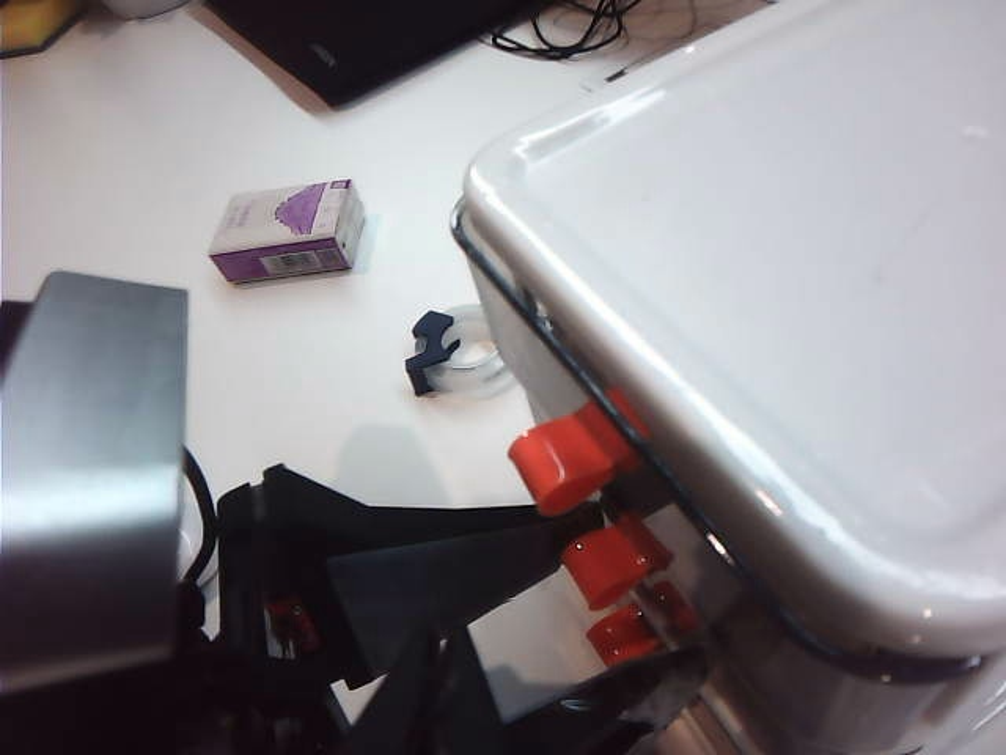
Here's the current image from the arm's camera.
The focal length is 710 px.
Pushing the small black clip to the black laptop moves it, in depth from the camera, farther
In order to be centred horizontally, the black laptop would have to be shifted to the right.
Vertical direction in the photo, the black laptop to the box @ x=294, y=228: down.
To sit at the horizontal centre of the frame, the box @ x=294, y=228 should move right.
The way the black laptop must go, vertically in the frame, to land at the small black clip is down.
